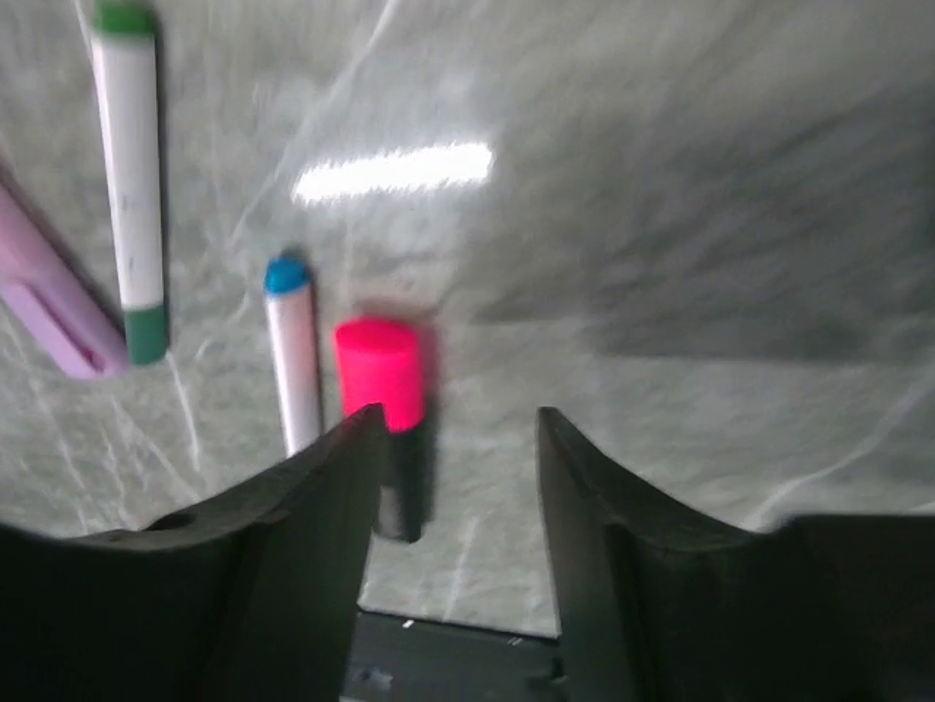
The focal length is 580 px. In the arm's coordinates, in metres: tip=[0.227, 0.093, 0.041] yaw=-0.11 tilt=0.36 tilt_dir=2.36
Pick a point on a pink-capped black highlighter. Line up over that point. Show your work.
Pink-capped black highlighter: pixel (377, 350)
Where the gripper would land: (491, 348)
Offset right in the image: about -0.030 m
Offset up in the image: about 0.005 m
Image right, in the arm's axes = (cos(yaw), sin(yaw)) = (cos(-0.11), sin(-0.11)) = (0.994, -0.110)
Image up, in the arm's axes = (-sin(yaw), cos(yaw)) = (0.110, 0.994)
Move = offset right * image right + offset up * image up = -0.030 * (0.994, -0.110) + 0.005 * (0.110, 0.994) = (-0.029, 0.008) m
Goal = tip + move = (0.227, 0.093) + (-0.029, 0.008) = (0.198, 0.101) m
Distance to move = sqrt((-0.029)^2 + 0.008^2) = 0.030 m
Lined up to begin with (within 0.02 m)? 0.030 >= 0.02, so no
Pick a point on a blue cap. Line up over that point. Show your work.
Blue cap: pixel (287, 274)
Where the gripper would land: (491, 348)
Offset right in the image: about -0.060 m
Offset up in the image: about 0.021 m
Image right, in the arm's axes = (cos(yaw), sin(yaw)) = (cos(-0.11), sin(-0.11)) = (0.994, -0.110)
Image up, in the arm's axes = (-sin(yaw), cos(yaw)) = (0.110, 0.994)
Move = offset right * image right + offset up * image up = -0.060 * (0.994, -0.110) + 0.021 * (0.110, 0.994) = (-0.057, 0.027) m
Goal = tip + move = (0.227, 0.093) + (-0.057, 0.027) = (0.170, 0.120) m
Distance to move = sqrt((-0.057)^2 + 0.027^2) = 0.063 m
Lined up to begin with (within 0.02 m)? 0.063 >= 0.02, so no
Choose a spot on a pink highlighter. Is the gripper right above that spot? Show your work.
Pink highlighter: pixel (44, 293)
Where the gripper would land: (491, 348)
Offset right in the image: about -0.151 m
Offset up in the image: about 0.004 m
Image right, in the arm's axes = (cos(yaw), sin(yaw)) = (cos(-0.11), sin(-0.11)) = (0.994, -0.110)
Image up, in the arm's axes = (-sin(yaw), cos(yaw)) = (0.110, 0.994)
Move = offset right * image right + offset up * image up = -0.151 * (0.994, -0.110) + 0.004 * (0.110, 0.994) = (-0.150, 0.021) m
Goal = tip + move = (0.227, 0.093) + (-0.150, 0.021) = (0.077, 0.114) m
Distance to move = sqrt((-0.150)^2 + 0.021^2) = 0.151 m
Lined up (within 0.02 m)? 0.151 >= 0.02, so no
